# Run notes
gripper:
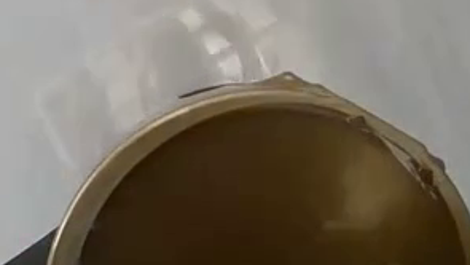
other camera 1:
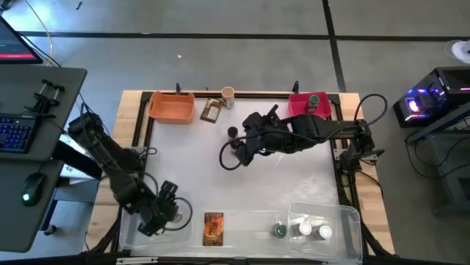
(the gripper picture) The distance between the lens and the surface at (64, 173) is 0.226 metres.
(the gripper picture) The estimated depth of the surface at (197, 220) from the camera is 0.074 metres.
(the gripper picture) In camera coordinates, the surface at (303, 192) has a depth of 0.076 metres.
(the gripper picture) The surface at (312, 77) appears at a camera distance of 0.235 metres.
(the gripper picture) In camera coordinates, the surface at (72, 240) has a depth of 0.069 metres.
